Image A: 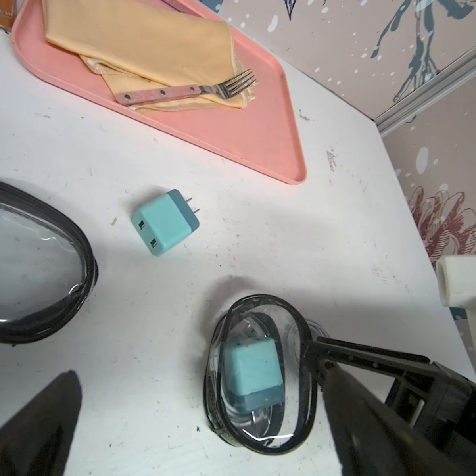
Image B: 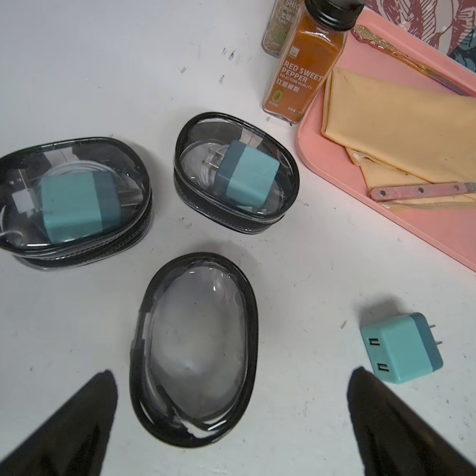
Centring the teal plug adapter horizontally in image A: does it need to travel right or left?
right
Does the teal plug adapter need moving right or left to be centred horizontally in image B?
left
